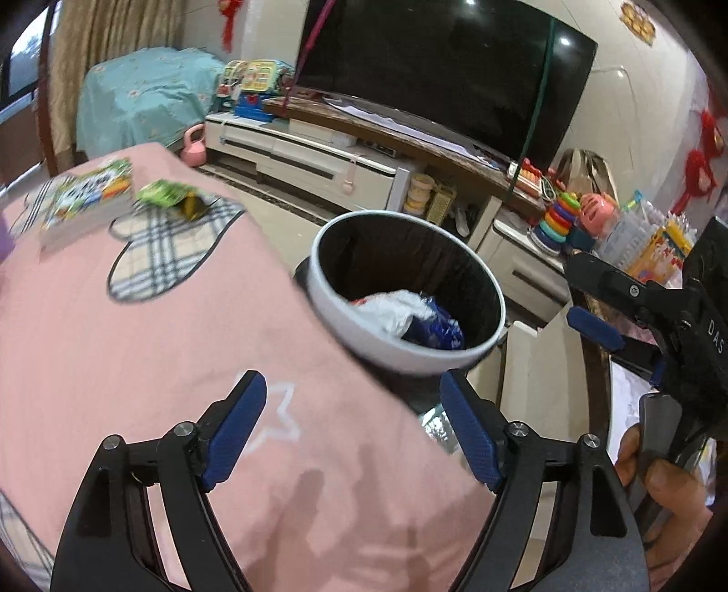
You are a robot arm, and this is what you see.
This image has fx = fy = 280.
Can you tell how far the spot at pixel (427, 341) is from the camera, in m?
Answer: 0.278
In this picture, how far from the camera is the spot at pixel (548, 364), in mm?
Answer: 635
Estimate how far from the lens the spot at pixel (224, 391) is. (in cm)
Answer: 17.8
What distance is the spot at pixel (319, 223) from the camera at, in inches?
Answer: 45.8
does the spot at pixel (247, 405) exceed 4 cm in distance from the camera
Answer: Yep
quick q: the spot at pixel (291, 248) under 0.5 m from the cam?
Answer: Nope
